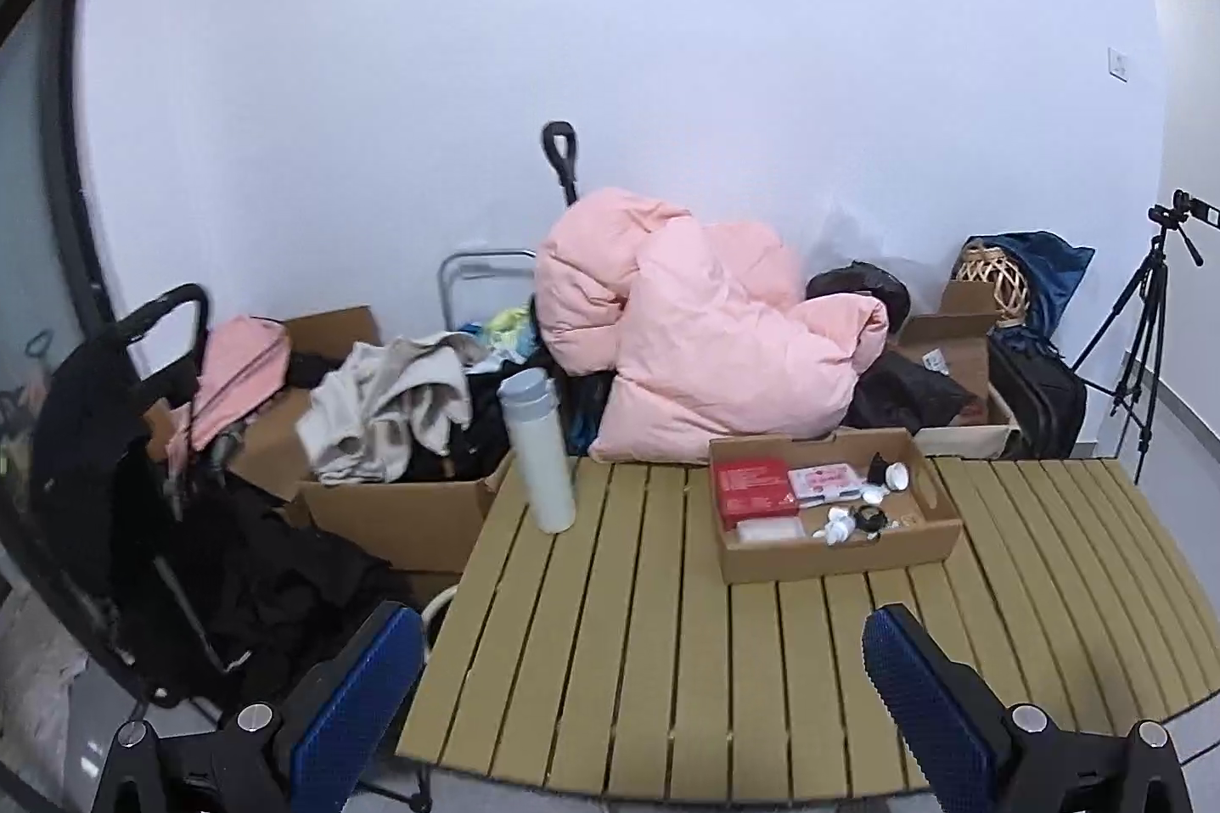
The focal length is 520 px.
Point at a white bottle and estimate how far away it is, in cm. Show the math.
Pixel: (538, 451)
Edge pixels: (515, 458), (565, 445)
Size in pixels = √((565 - 515)² + (458 - 445)²) = 52 px
Real size ≈ 6.5 cm
Distance from the camera = focal length · real size / size in pixels = 520 · 6.5 / 52 = 65.0 cm
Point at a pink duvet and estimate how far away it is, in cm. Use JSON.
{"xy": [694, 332], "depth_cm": 71.7}
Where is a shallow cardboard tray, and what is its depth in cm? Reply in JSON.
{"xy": [848, 559], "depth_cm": 58.6}
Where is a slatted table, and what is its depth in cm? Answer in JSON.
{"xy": [644, 663], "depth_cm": 53.6}
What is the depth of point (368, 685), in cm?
8.2
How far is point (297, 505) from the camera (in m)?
0.895
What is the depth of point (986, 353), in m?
0.844
